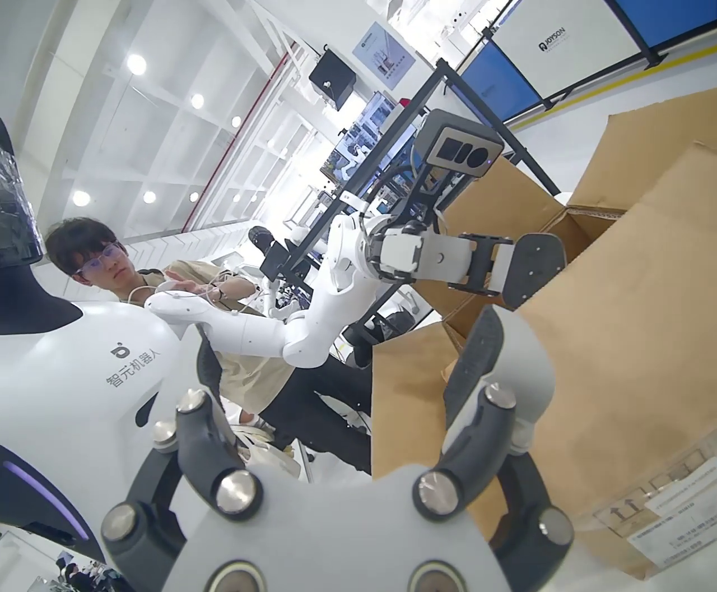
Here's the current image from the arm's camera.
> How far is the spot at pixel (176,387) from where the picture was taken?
0.3 ft
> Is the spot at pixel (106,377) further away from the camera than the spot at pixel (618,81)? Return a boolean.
false
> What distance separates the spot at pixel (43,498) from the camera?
0.9 ft
